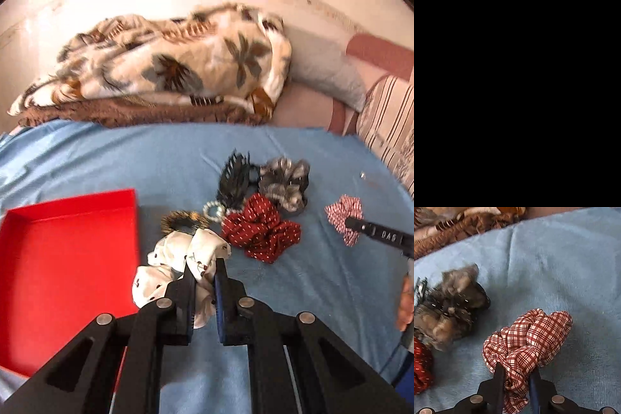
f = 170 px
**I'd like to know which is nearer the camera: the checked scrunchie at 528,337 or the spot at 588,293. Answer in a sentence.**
From the camera's viewpoint, the closer of the checked scrunchie at 528,337 and the spot at 588,293 is the checked scrunchie at 528,337.

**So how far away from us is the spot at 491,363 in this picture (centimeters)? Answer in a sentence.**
The spot at 491,363 lies at roughly 12.4 cm from the camera.

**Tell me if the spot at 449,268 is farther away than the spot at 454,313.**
yep

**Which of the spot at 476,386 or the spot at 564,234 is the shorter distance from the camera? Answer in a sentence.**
Comparing the spot at 476,386 and the spot at 564,234, the smaller distance from the camera belongs to the spot at 476,386.

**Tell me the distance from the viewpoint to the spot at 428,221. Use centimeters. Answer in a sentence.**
In camera coordinates, the spot at 428,221 has a depth of 34.7 cm.

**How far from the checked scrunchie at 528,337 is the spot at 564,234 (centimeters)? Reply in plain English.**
Straight-line distance, the spot at 564,234 to the checked scrunchie at 528,337: 24.1 cm.

